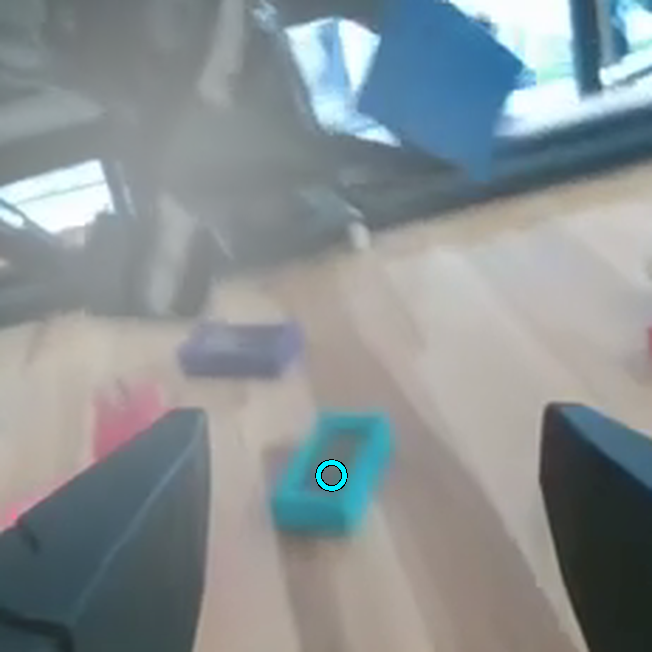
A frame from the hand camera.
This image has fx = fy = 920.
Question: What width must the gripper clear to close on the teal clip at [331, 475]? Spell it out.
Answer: Four centimetres

